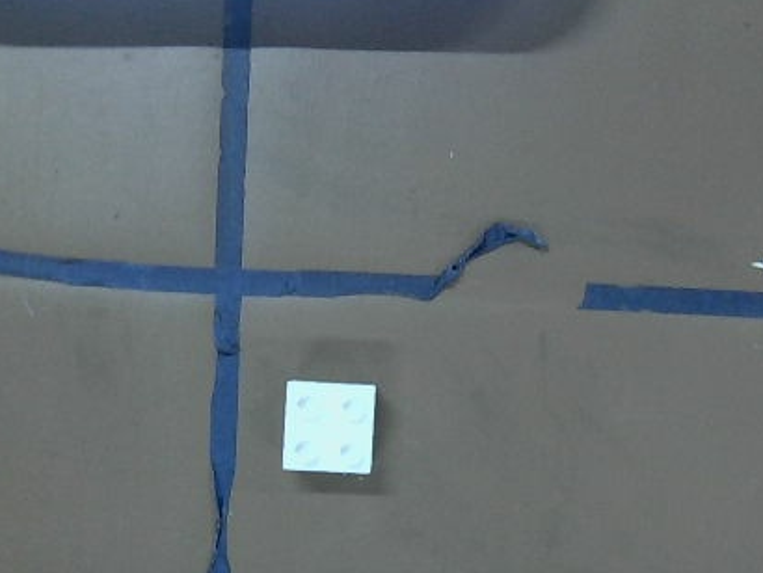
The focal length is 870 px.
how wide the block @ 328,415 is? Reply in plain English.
That'd be about 1.2 inches.
